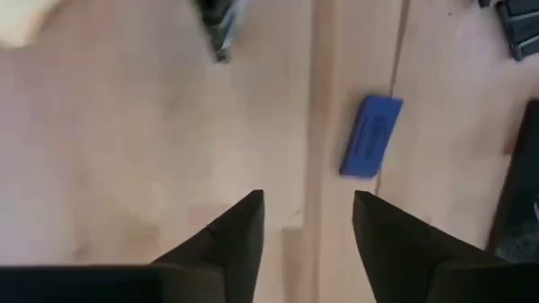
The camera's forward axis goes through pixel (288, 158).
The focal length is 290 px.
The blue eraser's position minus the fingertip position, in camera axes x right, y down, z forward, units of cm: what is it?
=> (3.4, -3.0, 4.9)
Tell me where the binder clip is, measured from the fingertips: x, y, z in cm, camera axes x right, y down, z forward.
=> (-3.6, -6.6, -0.5)
